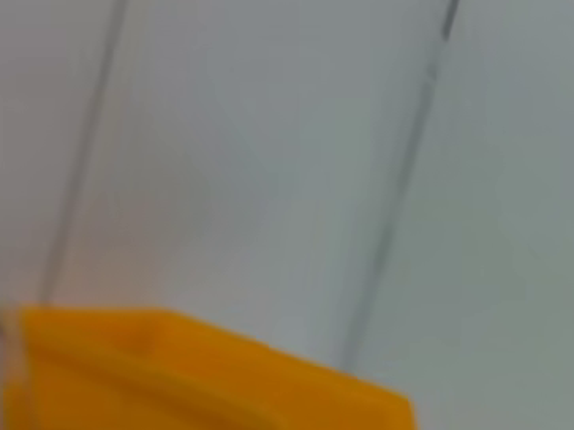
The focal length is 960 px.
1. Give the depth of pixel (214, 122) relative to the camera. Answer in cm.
About 62.4 cm from the camera.
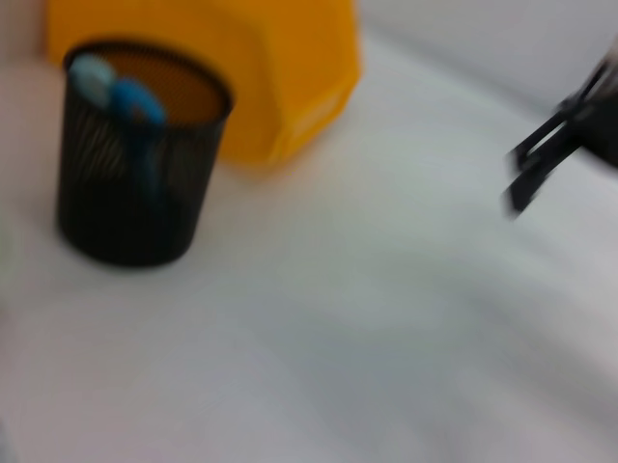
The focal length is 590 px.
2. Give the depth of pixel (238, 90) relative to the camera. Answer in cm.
About 38.7 cm from the camera.
